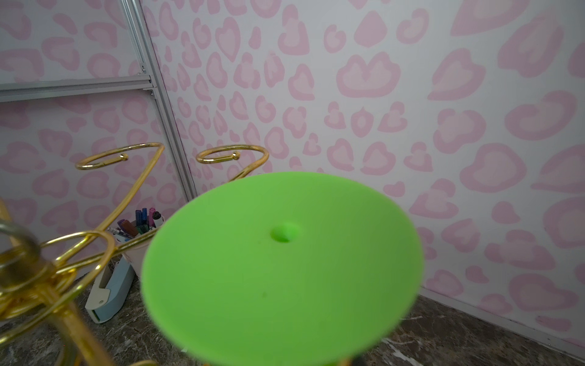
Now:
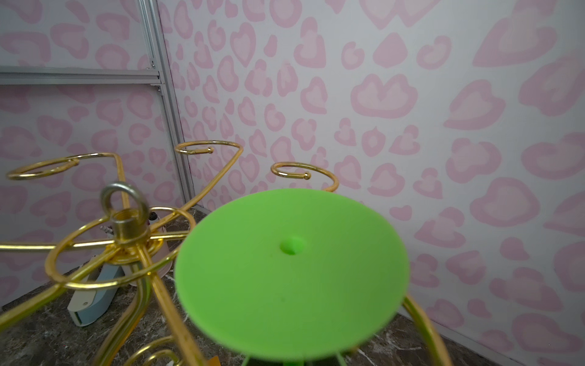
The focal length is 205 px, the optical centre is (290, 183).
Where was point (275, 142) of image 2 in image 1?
[268, 133]
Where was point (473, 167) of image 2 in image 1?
[459, 137]
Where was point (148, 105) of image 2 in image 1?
[143, 110]
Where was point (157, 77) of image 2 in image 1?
[149, 81]
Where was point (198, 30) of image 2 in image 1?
[183, 30]
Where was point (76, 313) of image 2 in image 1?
[93, 311]
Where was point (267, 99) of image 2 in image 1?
[256, 91]
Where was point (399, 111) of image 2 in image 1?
[384, 89]
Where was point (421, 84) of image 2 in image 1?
[403, 60]
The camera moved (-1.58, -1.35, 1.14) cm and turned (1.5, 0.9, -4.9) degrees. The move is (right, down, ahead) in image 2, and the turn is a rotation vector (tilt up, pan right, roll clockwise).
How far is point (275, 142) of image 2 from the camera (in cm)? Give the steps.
Match in image 1: (268, 133)
Lens distortion: small
Without the rotation = (268, 133) rotated by (-1.5, -0.9, 4.9) degrees = (269, 137)
Shift in x = 269 - 275 = -6 px, too small to triangulate
Depth ≈ 48.2 cm
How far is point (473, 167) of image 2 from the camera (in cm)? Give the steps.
Match in image 1: (459, 137)
Lens distortion: small
Without the rotation = (459, 137) rotated by (-1.5, -0.9, 4.9) degrees = (456, 157)
Shift in x = 456 - 473 = -17 px
Pixels from centre = 456 - 290 = 166 px
Depth = (focal length × move right - pixels from centre × move ahead) / shift = (205 × (-1.58) - 166 × 1.14) / (-17) = (-323.9 - 189.24) / (-17) = -513.14 / (-17) = 30.2 cm
